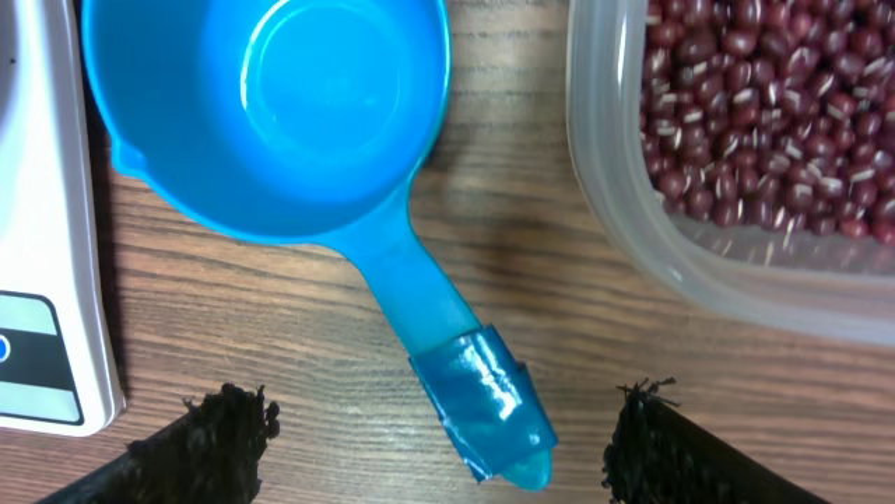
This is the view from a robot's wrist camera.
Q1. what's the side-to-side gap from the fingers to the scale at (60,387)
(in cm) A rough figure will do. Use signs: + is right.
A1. -14

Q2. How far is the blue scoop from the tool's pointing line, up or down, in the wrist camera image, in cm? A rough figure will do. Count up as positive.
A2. +5

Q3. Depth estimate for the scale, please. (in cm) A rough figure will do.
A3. 16

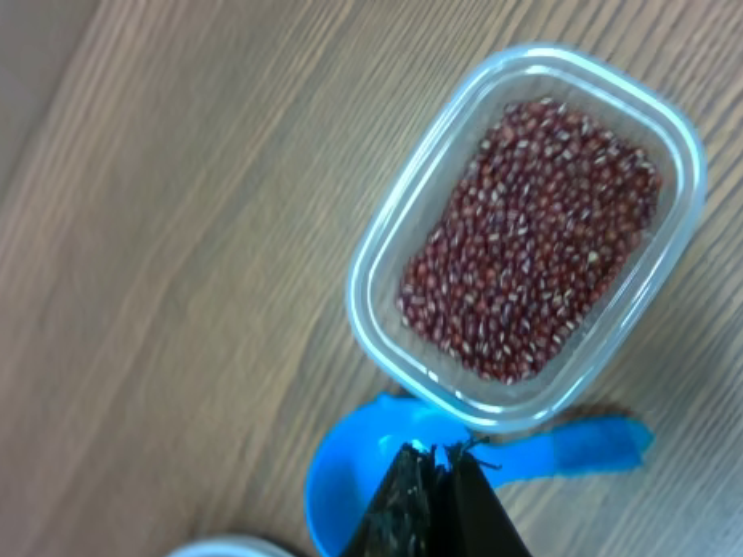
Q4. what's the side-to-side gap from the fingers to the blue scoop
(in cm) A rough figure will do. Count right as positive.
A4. +8

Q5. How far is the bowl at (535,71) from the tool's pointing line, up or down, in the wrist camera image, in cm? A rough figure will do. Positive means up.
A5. +6

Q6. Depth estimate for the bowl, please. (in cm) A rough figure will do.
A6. 22

